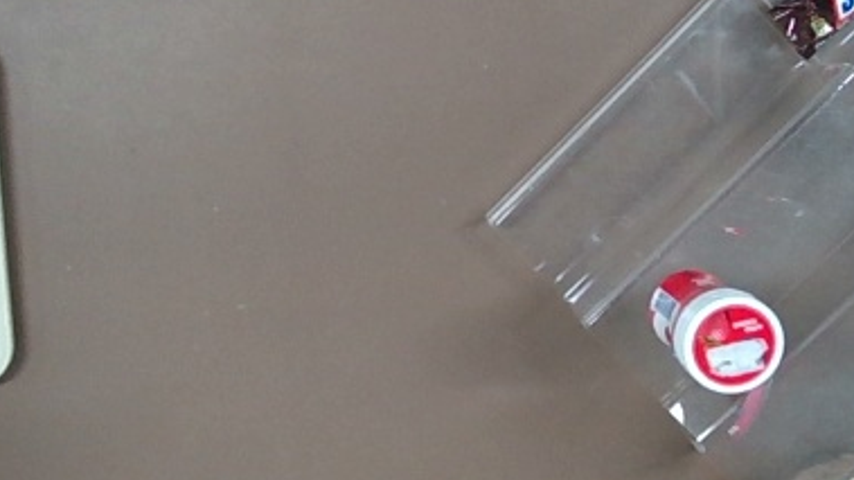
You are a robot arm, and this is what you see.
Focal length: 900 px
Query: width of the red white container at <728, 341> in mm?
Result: 46 mm
